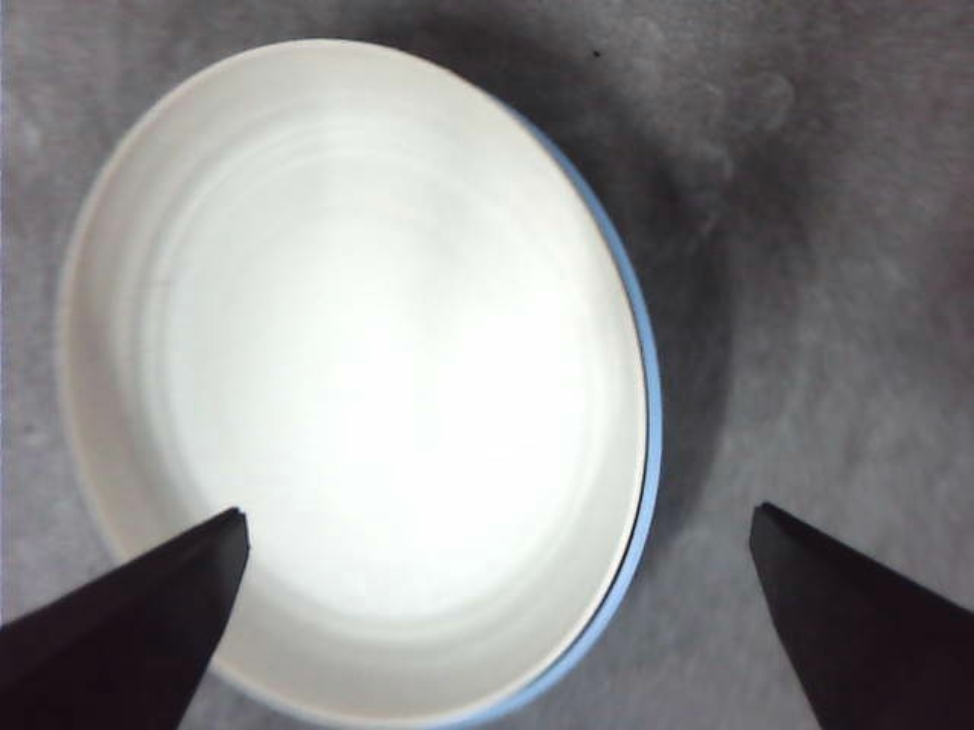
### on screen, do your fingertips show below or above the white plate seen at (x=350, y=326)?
below

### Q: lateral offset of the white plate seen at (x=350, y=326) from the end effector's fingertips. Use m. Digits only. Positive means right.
-0.05

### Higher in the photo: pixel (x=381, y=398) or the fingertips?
pixel (x=381, y=398)

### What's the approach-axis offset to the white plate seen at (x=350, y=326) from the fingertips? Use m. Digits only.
0.12

